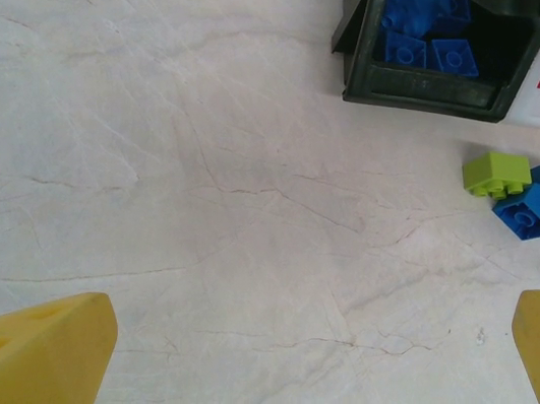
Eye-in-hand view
Looking at a transparency of this image from the side where it reads correctly, is the lime green lego at (500, 176) to the right or left?
Right.
If every pixel's y were replaced by height minus y, which side would the lime green lego at (500, 176) land on, left or right?
Right.
